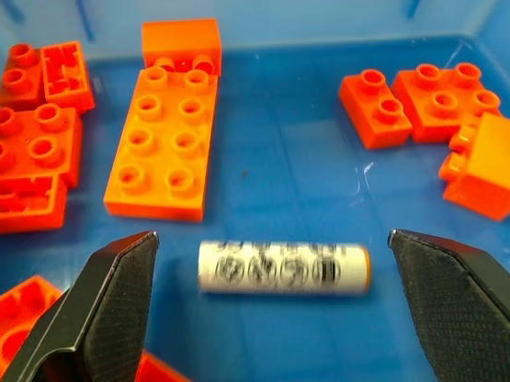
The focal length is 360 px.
**Question:** Estimate how far from the lens the battery is. Answer in a sentence.
**Answer:** The battery sits about 10.4 cm away.

**Question:** Jaw opening for the battery? Tell me briefly.
**Answer:** Around 1.5 cm, I'd say.

**Question:** So how long's the battery? Tell me briefly.
**Answer:** Best guess, 4.9 cm.

